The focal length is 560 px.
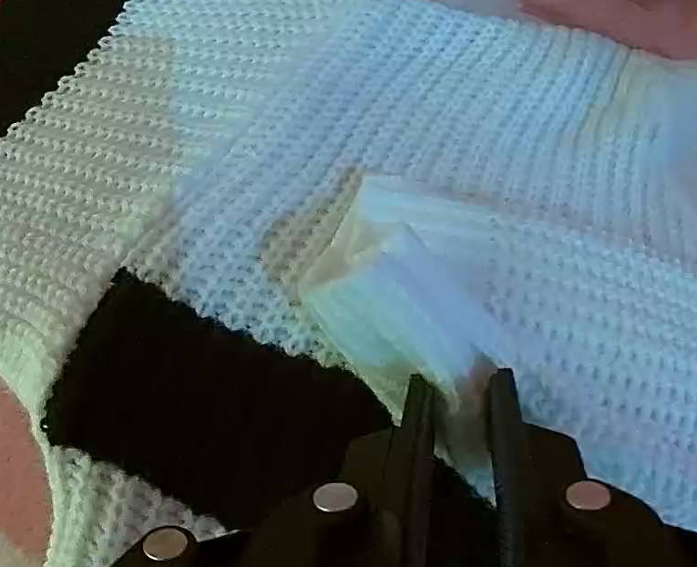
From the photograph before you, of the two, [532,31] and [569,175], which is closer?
[569,175]

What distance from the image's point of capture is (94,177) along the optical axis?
0.461 ft

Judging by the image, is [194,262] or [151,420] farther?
[194,262]

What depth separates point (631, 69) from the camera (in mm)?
188

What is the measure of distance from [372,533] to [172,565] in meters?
0.030

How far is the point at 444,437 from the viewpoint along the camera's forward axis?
11.6cm

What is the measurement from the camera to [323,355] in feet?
0.410

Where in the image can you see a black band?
[188, 391]

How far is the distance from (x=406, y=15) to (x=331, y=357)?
0.426 ft

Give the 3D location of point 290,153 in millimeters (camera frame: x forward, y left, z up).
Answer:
(152, 17, 36)

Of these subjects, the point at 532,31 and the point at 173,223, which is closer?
the point at 173,223

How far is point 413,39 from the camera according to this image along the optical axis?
180 millimetres

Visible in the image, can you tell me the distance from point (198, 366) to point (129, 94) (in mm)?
90

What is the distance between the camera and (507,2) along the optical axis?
20.3 cm

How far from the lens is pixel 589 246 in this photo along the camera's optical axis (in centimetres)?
14.4

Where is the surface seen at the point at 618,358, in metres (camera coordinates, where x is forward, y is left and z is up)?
(0.129, -0.068, -0.020)

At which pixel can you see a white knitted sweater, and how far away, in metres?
[370, 90], 0.166 metres

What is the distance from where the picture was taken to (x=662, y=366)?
13.0 centimetres

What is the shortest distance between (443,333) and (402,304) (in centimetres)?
1.1
